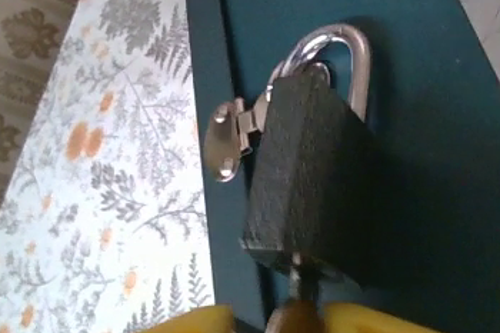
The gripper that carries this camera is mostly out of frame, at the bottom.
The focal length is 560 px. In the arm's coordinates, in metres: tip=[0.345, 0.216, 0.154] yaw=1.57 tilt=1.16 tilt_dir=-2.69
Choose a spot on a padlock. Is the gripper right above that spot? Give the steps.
Padlock: at (310, 195)
Going straight down, the gripper lands at: (278, 329)
Offset right in the picture ≈ 0.015 m
Offset up in the picture ≈ 0.017 m
Picture right, in the arm's axes = (cos(yaw), sin(yaw)) = (cos(1.57), sin(1.57)) = (0.001, 1.000)
Picture up, in the arm's axes = (-sin(yaw), cos(yaw)) = (-1.000, 0.001)
Move = offset right × picture right + offset up × picture up = 0.015 × (0.001, 1.000) + 0.017 × (-1.000, 0.001) = (-0.017, 0.015) m
Target = tip + move = (0.345, 0.216) + (-0.017, 0.015) = (0.328, 0.231) m
Distance to move = √((-0.017)² + 0.015²) = 0.023 m
Lined up (within 0.02 m)? 0.023 ≥ 0.02, so no
